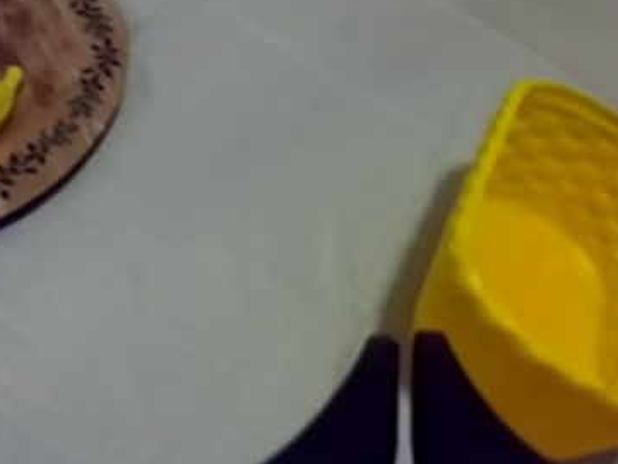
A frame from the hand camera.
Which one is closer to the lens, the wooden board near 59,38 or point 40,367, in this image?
It looks like point 40,367 is nearer.

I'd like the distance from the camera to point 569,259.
About 45.7 centimeters.

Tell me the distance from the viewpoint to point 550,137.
It's roughly 42.0 centimeters from the lens.

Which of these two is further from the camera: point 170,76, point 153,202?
Point 170,76.

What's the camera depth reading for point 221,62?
45.7 centimeters or so.

